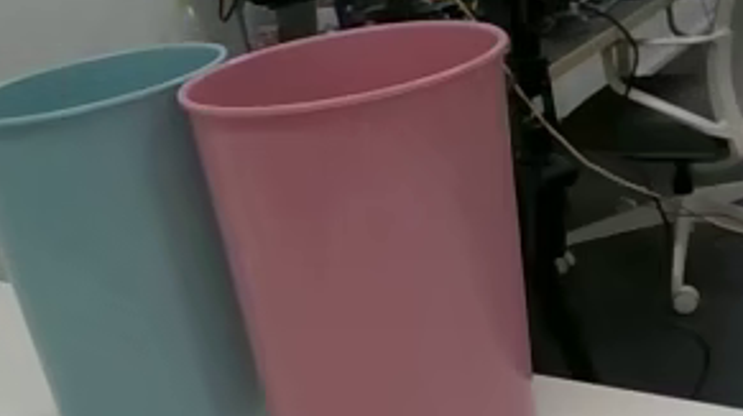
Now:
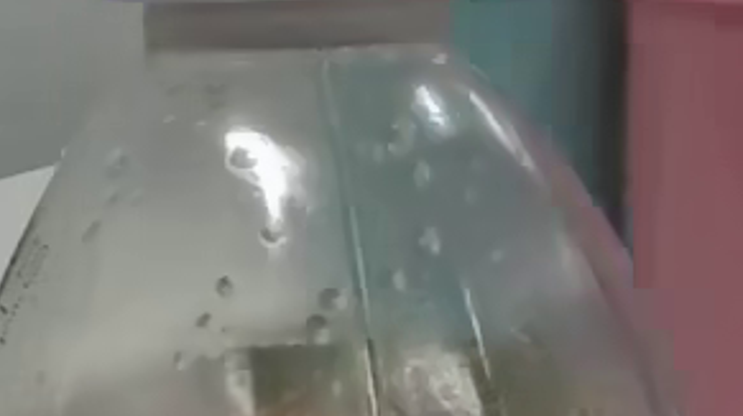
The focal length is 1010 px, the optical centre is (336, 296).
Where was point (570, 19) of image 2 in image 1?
[158, 123]
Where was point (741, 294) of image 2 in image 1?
[290, 312]
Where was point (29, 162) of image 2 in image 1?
out of view
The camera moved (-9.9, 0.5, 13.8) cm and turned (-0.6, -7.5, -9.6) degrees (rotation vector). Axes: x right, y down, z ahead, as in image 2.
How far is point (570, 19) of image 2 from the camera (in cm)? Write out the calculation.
In image 1: (158, 123)
Lens distortion: small
With the camera's turn undone = (158, 123) rotated by (0.6, 7.5, 9.6) degrees = (323, 98)
Disparity in x = 323 - 570 = -247 px
Pixels from centre = 323 - 336 = -13 px
Depth = (focal length * move right - pixels from centre * move ahead) / disparity = (1010 * (-9.9) - (-13) * 13.8) / (-247) = (-9999 - (-179.4)) / (-247) = -9819.6 / (-247) = 39.8 cm
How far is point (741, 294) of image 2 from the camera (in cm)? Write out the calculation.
In image 1: (290, 312)
Lens distortion: small
With the camera's turn undone = (290, 312) rotated by (0.6, 7.5, 9.6) degrees = (421, 305)
Disparity in x = 421 - 741 = -320 px
Pixels from centre = 421 - 336 = 85 px
Depth = (focal length * move right - pixels from centre * move ahead) / disparity = (1010 * (-9.9) - 85 * 13.8) / (-320) = (-9999 - 1173) / (-320) = -11172 / (-320) = 34.9 cm
